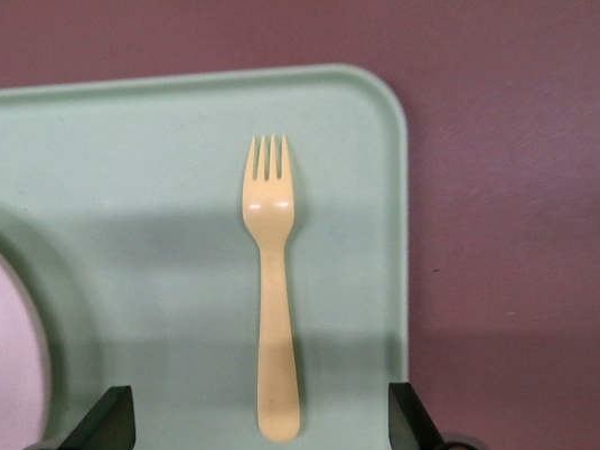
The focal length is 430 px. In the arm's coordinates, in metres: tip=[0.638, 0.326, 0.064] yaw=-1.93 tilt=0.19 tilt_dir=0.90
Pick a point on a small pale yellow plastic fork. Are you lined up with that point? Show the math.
Small pale yellow plastic fork: at (273, 289)
Going straight down, the gripper lands at: (287, 345)
Error right in the image ≈ -0.007 m
Error up in the image ≈ 0.028 m
Image right, in the arm's axes = (cos(yaw), sin(yaw)) = (cos(-1.93), sin(-1.93)) = (-0.352, -0.936)
Image up, in the arm's axes = (-sin(yaw), cos(yaw)) = (0.936, -0.352)
Move = error right · image right + error up · image up = -0.007 · (-0.352, -0.936) + 0.028 · (0.936, -0.352) = (0.029, -0.003) m
Goal = tip + move = (0.638, 0.326) + (0.029, -0.003) = (0.667, 0.323) m
Length of the move = √(0.029² + (-0.003)²) = 0.029 m
Lined up (within 0.02 m)? 0.029 ≥ 0.02, so no
